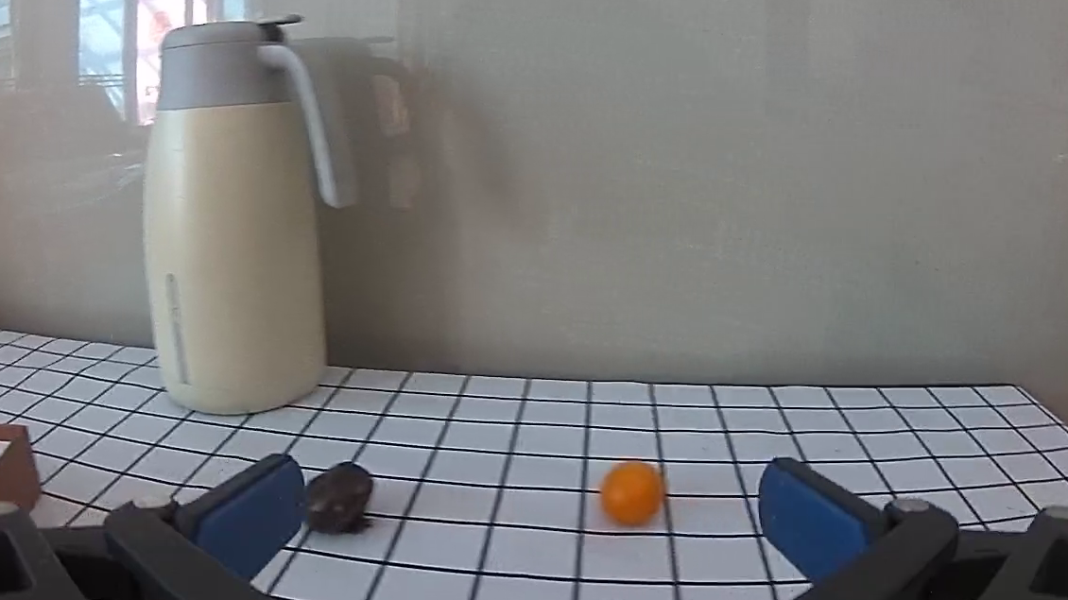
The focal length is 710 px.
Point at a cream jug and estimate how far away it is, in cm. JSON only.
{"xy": [235, 241], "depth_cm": 43.5}
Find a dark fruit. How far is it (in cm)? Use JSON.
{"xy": [339, 498], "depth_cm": 33.5}
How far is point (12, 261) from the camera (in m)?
0.612
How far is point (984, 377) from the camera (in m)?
0.540
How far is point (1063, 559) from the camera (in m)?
0.069
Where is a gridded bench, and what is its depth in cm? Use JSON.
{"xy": [514, 562], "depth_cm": 32.7}
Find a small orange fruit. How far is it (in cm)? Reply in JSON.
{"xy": [632, 493], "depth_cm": 34.9}
